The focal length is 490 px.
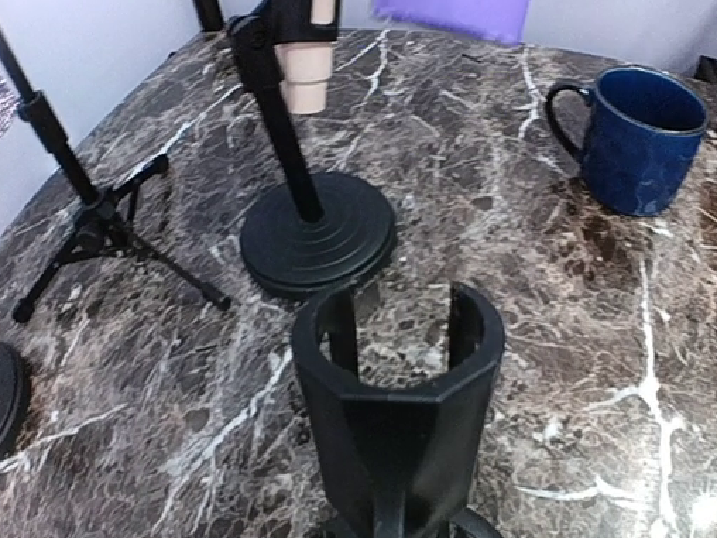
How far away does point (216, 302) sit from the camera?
313 mm

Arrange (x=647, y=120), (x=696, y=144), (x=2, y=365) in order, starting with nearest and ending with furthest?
(x=696, y=144)
(x=2, y=365)
(x=647, y=120)

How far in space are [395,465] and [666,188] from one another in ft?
1.056

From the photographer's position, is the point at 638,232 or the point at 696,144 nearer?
the point at 696,144

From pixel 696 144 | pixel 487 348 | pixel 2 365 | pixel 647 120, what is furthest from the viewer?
pixel 647 120

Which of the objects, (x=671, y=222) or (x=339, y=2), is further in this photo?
(x=671, y=222)

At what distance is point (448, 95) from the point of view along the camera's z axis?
447mm

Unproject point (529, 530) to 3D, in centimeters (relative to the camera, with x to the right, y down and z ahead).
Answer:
(8.6, 13.0, 20.8)

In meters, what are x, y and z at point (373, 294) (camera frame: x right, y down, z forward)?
(0.010, 0.016, 0.311)

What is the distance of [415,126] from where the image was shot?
0.420 metres

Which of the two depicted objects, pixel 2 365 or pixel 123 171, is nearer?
pixel 2 365

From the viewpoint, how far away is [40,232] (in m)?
0.411

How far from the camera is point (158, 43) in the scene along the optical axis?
61.9 centimetres

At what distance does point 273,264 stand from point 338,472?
0.790 feet

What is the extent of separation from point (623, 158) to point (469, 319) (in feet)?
0.881

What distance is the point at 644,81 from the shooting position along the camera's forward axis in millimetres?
308

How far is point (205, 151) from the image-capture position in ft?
1.440

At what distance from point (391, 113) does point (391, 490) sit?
1.326 ft

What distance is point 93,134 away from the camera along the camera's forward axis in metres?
0.509

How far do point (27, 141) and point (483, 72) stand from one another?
1.678 ft

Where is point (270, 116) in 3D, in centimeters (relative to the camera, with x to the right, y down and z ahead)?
(-5.0, -8.6, 26.2)

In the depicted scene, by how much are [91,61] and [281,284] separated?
44.9 cm

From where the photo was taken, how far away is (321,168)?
1.307 feet
